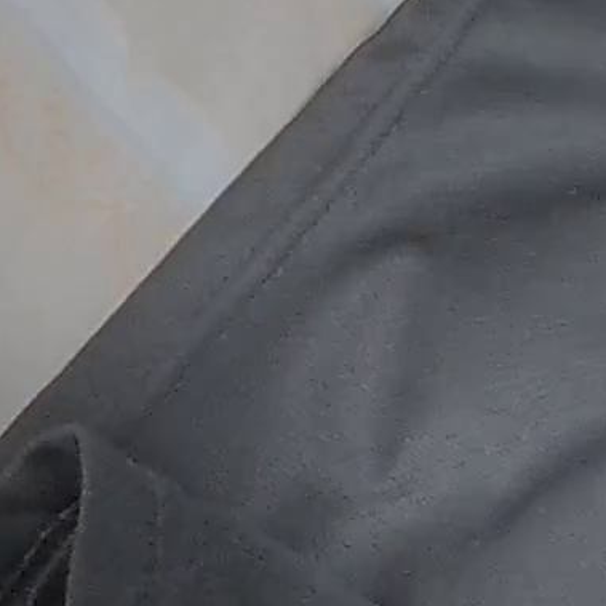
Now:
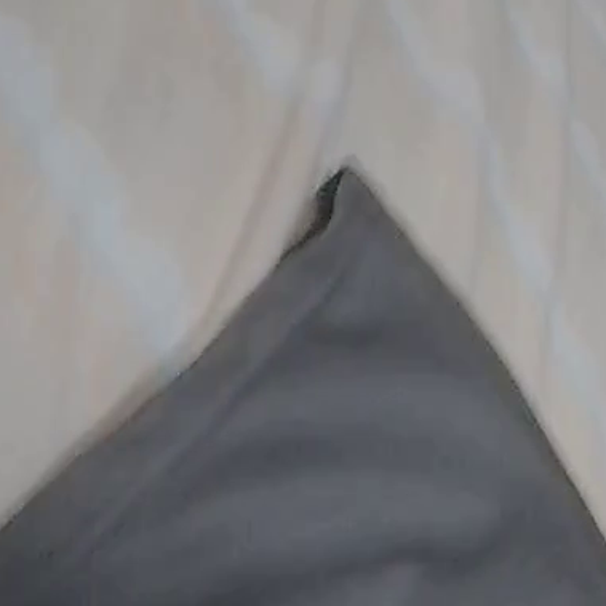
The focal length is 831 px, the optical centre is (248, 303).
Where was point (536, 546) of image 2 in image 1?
out of view
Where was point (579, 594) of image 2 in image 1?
out of view
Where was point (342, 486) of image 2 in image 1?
[570, 117]
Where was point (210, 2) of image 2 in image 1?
out of view
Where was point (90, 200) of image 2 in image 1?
out of view
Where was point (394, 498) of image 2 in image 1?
out of view
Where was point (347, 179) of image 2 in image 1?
out of view
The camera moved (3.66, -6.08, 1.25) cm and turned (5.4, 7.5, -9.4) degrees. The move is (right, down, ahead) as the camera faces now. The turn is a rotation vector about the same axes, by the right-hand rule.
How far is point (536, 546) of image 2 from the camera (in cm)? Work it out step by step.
In image 1: out of view, so can't triangulate
Estimated depth ≈ 24.6 cm
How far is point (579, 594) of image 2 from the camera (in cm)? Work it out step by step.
In image 1: out of view, so can't triangulate
Estimated depth ≈ 25.9 cm
